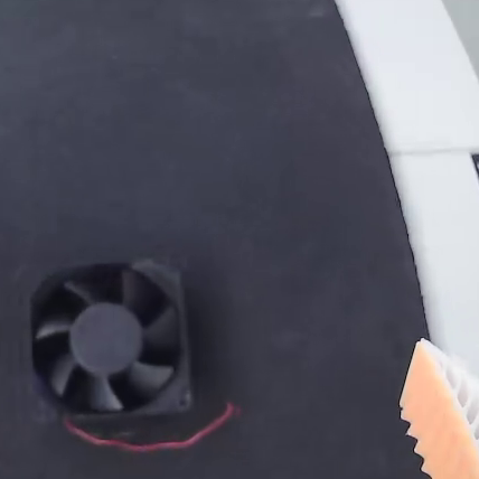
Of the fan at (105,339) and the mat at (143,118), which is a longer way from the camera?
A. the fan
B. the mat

B

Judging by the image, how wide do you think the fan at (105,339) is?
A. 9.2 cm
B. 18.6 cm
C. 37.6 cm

A

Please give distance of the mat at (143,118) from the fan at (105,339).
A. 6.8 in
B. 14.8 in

A

